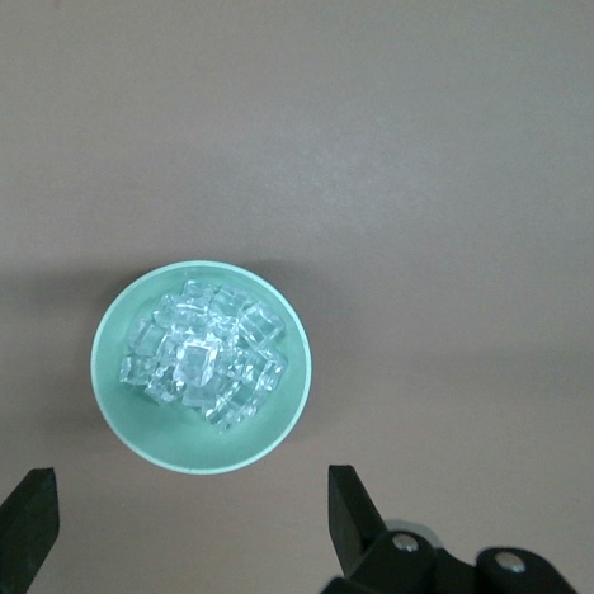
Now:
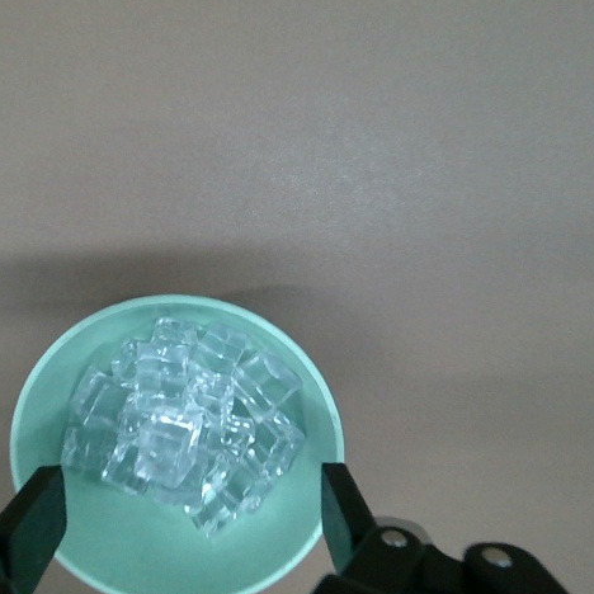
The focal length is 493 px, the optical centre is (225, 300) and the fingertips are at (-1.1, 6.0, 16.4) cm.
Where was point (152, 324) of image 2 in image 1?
[183, 285]
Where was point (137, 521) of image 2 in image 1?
[171, 420]
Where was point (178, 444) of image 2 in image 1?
[202, 358]
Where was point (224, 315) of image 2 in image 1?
[232, 277]
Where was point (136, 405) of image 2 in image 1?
[173, 337]
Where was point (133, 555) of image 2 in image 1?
[169, 441]
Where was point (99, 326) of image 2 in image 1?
[145, 286]
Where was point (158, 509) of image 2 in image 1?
[184, 415]
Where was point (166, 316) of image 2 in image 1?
[192, 279]
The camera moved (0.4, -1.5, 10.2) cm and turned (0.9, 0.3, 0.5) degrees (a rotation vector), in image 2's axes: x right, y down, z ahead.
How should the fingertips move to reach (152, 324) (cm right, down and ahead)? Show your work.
Match in image 1: (183, 285)
Lens distortion: small
Without the rotation = (183, 285) rotated by (-0.9, -0.3, -0.5) degrees = (180, 293)
Disparity in y = 293 - 324 = -31 px
Pixels from centre = 293 - 300 = -7 px
Depth = (focal length * move down - pixels from centre * move ahead) / disparity = (493 * (-1.5) - (-7) * 10.2) / (-31) = (-739.5 - (-71.4)) / (-31) = -668.1 / (-31) = 21.6 cm
Right of the camera = (x - centre x) * depth / focal length = (152 - 225) * 21.6 / 493 = -3.2 cm
Down from the camera = (y - centre y) * depth / focal length = (324 - 300) * 21.6 / 493 = 1.1 cm
From the fingertips = (right, down, depth) - fingertips = (-3.2, 1.1, 21.6) - (-1.1, 6.0, 16.4) = (-2.1, -4.9, 5.2) cm
Between the fingers? no
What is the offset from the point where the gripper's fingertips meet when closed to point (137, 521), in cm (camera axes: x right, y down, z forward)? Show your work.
Match in image 1: (171, 420)
Lens distortion: small
Without the rotation = (171, 420) rotated by (-0.9, -0.3, -0.5) degrees = (169, 429)
Disparity in y = 429 - 521 = -92 px
Pixels from centre = 429 - 300 = 129 px
Depth = (focal length * move down - pixels from centre * move ahead) / disparity = (493 * (-1.5) - 129 * 10.2) / (-92) = (-739.5 - 1315.8) / (-92) = -2055.3 / (-92) = 22.3 cm
Right of the camera = (x - centre x) * depth / focal length = (137 - 225) * 22.3 / 493 = -4.0 cm
Down from the camera = (y - centre y) * depth / focal length = (521 - 300) * 22.3 / 493 = 10.0 cm
From the fingertips = (right, down, depth) - fingertips = (-4.0, 10.0, 22.3) - (-1.1, 6.0, 16.4) = (-2.9, 4.0, 5.9) cm
Between the fingers? no
